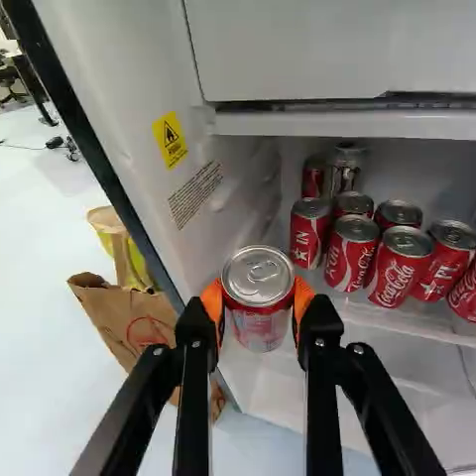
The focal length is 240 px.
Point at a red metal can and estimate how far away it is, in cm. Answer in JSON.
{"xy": [353, 242], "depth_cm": 28.2}
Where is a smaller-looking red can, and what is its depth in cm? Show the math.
Pixel: (309, 212)
Opposite edges: (308, 268), (311, 198)
Size in pixels = √((311 − 308)² + (268 − 198)²) = 70 px
True size ≈ 10.1 cm
Depth = focal length × true size / size in pixels = 240 × 10.1 / 70 = 34.6 cm
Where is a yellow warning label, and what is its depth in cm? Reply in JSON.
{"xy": [166, 129], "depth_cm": 15.8}
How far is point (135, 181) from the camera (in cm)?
14.7
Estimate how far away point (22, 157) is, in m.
2.173
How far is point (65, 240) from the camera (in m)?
1.189
